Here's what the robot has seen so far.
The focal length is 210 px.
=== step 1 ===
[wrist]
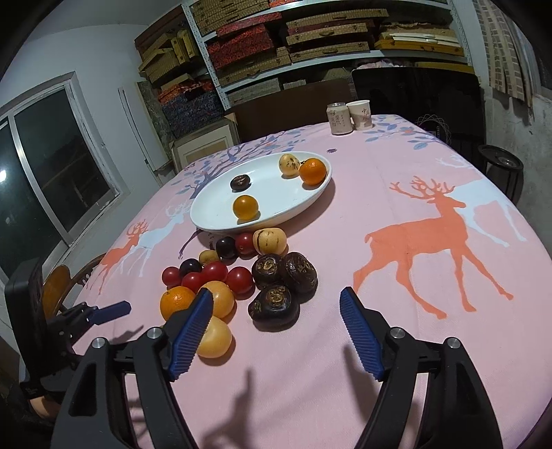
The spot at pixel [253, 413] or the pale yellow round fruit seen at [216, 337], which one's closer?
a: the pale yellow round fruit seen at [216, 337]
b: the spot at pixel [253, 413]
b
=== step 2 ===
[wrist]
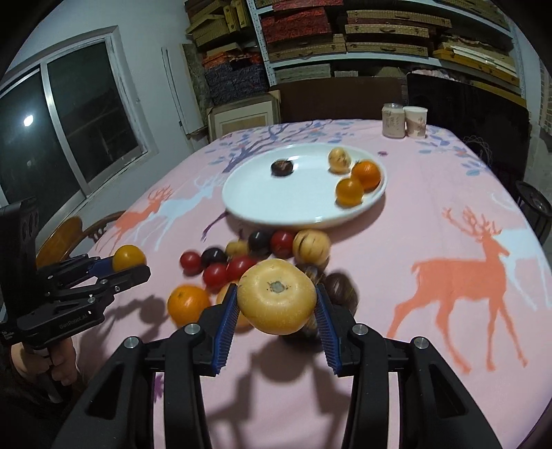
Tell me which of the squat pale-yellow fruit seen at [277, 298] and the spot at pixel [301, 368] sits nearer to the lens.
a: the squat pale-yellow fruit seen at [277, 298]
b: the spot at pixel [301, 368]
a
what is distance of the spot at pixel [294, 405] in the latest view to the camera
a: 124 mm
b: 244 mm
a
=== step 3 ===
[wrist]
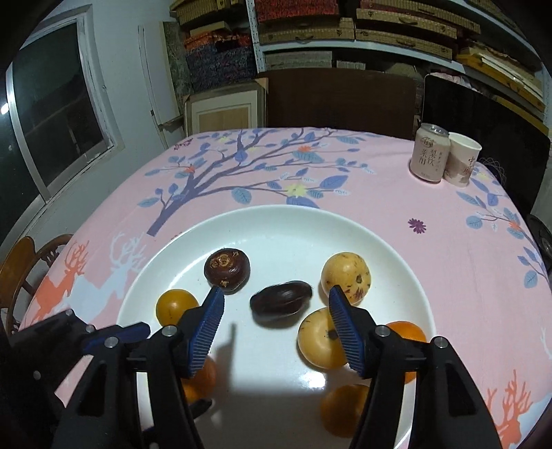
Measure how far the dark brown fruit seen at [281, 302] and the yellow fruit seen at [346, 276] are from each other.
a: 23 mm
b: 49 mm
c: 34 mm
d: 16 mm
b
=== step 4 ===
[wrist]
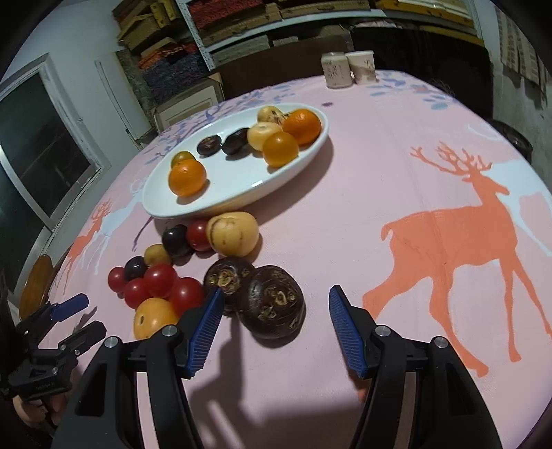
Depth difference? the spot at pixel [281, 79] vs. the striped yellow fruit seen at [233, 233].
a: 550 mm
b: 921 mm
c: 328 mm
b
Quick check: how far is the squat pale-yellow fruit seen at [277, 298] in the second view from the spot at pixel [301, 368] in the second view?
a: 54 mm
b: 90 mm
b
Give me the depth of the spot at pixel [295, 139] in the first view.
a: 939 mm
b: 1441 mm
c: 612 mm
c
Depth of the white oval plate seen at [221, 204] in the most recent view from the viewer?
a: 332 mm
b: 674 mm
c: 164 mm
c
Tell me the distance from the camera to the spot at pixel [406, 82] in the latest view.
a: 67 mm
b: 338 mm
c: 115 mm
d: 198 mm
b
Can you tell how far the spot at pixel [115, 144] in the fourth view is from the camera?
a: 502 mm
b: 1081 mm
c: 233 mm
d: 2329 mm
b
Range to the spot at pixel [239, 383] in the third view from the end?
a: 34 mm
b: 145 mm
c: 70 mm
b
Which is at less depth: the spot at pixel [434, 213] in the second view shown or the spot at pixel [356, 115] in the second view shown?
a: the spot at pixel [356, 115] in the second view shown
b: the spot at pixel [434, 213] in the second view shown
b
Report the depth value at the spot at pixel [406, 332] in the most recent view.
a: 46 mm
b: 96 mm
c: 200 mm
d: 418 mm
b
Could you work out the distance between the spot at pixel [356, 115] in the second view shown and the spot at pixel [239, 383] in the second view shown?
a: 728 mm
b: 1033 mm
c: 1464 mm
c
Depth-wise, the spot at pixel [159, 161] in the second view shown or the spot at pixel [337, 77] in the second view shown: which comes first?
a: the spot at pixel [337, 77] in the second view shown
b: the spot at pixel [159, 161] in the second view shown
a
